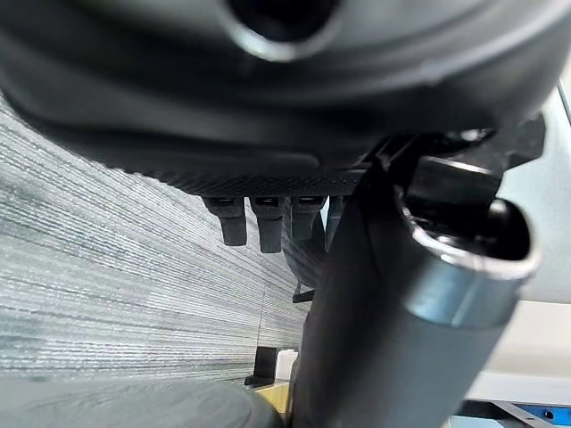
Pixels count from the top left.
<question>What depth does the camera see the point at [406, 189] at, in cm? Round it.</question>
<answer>approx. 6 cm</answer>
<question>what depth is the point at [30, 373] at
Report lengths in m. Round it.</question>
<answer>approx. 0.24 m</answer>
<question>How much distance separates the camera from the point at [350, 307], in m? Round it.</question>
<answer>approx. 0.07 m</answer>
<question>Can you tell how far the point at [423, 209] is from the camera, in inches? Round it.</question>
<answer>approx. 3 in</answer>
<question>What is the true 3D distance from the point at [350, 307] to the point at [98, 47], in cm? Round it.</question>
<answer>approx. 7 cm</answer>
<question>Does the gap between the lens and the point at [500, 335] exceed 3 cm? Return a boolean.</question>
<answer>true</answer>
